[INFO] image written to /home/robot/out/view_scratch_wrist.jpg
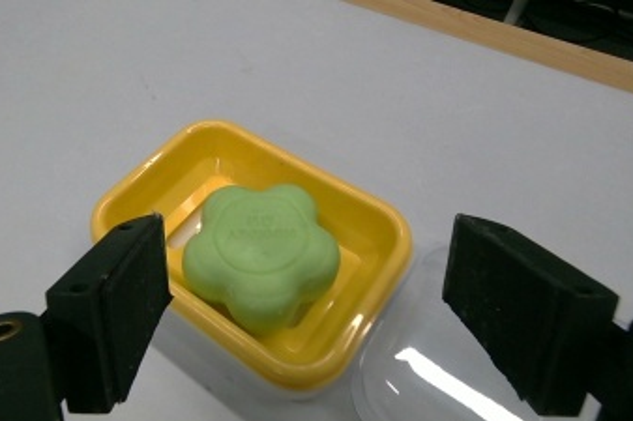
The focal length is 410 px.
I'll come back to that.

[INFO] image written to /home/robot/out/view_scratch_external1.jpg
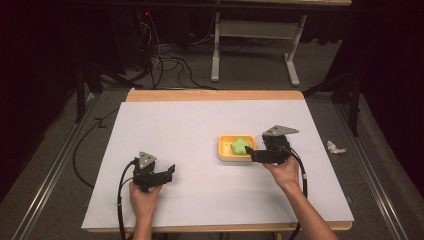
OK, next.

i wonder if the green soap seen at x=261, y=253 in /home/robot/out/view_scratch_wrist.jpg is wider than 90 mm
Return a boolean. False
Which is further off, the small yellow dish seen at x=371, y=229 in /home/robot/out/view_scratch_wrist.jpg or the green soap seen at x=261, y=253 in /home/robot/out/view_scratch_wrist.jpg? The small yellow dish
